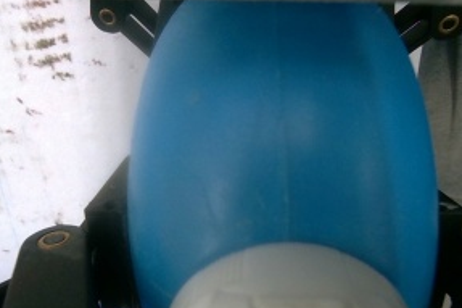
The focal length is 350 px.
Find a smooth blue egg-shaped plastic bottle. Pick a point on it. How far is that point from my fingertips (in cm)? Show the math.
Where the fingertips would meet: at (254, 184), depth ≈ 11.4 cm
Smooth blue egg-shaped plastic bottle: at (282, 147), depth ≈ 6.3 cm
Forward = object depth − fingertip depth = 6.3 − 11.4 = -5.1 cm
Right of the fingertips ≈ 0.1 cm
Down from the fingertips ≈ -1.0 cm
Straight-line distance = √(forward² + right² + down²) = √((-5.1)² + 0.1² + (-1.0)²) = 5.2 cm
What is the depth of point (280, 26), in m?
0.067
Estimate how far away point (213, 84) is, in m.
0.067
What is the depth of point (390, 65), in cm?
6.7
